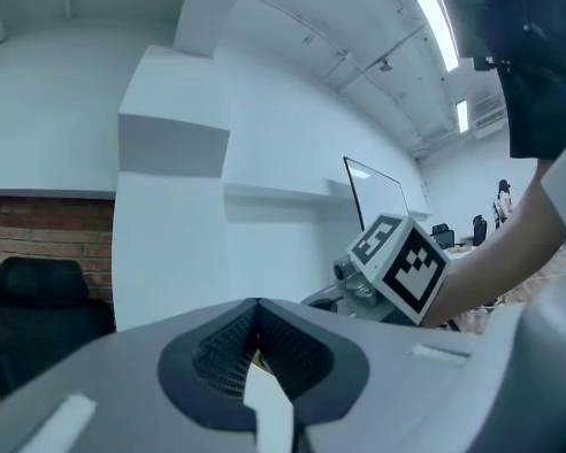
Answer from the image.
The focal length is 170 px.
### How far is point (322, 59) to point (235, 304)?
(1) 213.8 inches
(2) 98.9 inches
2

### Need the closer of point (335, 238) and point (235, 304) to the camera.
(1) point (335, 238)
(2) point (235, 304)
2

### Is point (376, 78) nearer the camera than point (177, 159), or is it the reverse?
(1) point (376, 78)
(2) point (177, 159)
2

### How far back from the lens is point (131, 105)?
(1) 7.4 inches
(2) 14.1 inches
2

